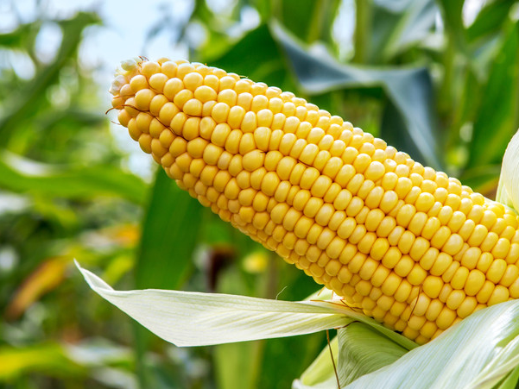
Please give distance of the green husk leaf at [221, 315] from the spot at pixel [362, 172]. Report lengths in cm. -> 6.5
From where this photo was taken, how far away is the spot at pixel [181, 109]? Report lengths in cm. -> 23.9
The spot at pixel [181, 109] and the spot at pixel [387, 176]: distance? Report lengths in cm. -> 6.8
What is the depth value of the spot at pixel [387, 176]? Report lengths in cm. -> 24.1
